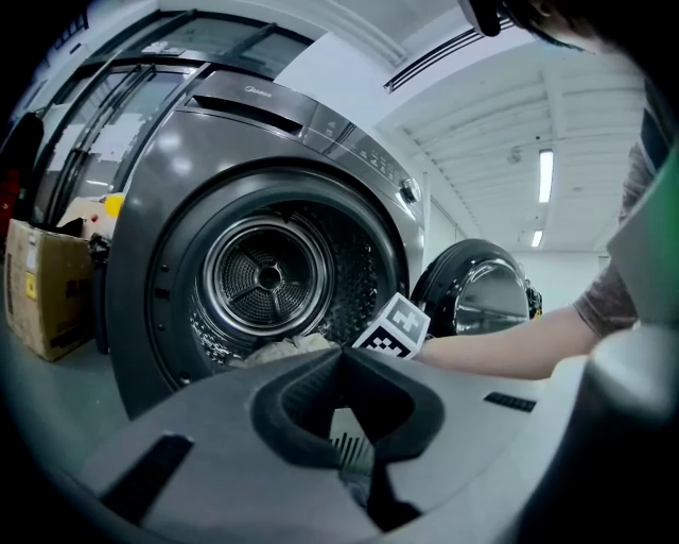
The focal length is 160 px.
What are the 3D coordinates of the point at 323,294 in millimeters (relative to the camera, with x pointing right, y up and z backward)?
(-86, -119, -751)

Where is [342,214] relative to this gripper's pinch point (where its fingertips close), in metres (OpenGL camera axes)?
(-0.006, 0.153, -0.167)

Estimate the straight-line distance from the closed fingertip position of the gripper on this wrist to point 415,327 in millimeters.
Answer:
121

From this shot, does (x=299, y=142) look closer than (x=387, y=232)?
Yes

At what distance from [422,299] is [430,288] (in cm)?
2.9

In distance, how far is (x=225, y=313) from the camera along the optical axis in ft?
1.728

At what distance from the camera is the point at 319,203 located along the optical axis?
0.244 metres

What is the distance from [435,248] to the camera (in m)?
2.404

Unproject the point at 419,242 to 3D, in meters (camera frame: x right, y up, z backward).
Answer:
(0.209, 0.072, -0.399)

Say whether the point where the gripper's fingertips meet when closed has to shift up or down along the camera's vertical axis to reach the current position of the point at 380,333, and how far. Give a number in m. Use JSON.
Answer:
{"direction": "down", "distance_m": 0.024}

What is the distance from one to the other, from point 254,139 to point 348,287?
62.0 centimetres

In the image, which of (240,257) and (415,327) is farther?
(240,257)

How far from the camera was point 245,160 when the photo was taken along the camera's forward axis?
0.525 ft

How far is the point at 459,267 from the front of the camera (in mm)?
322

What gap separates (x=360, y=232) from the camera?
31.5 cm

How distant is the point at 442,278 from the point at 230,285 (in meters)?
0.700

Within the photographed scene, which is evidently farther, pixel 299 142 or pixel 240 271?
pixel 240 271

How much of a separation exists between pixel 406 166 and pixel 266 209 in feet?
6.627

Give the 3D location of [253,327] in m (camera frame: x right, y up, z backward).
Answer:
(-0.364, -0.239, -0.592)

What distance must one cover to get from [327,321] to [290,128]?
708 mm

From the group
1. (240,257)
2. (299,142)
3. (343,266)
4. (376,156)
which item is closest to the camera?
(299,142)

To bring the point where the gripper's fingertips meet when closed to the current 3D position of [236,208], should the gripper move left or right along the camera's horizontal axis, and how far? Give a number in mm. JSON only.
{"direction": "left", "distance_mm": 140}

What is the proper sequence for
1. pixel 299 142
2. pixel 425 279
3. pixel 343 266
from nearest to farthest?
pixel 299 142 → pixel 425 279 → pixel 343 266

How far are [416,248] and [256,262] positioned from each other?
58.4cm

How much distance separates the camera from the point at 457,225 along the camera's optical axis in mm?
3125

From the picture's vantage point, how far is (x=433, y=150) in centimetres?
181.1

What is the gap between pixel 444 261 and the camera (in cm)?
33.8
